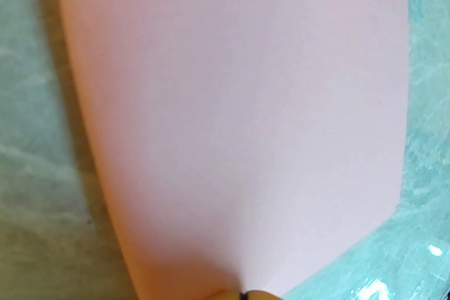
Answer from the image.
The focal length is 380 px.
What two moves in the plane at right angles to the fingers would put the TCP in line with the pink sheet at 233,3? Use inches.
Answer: 0.2 in to the right and 2.7 in up
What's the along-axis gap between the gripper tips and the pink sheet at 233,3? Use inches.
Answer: 0.3 in
